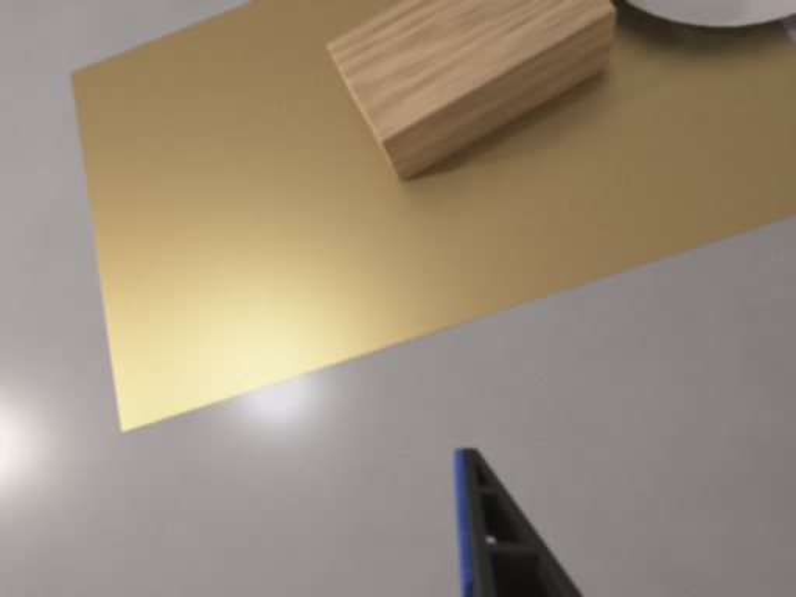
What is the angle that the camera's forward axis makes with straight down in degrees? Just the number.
19

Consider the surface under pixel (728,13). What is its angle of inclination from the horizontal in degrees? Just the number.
26

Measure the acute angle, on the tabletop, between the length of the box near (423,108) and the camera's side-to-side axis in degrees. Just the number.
27

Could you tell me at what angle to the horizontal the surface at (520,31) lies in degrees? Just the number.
0

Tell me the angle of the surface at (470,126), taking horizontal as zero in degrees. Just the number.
90

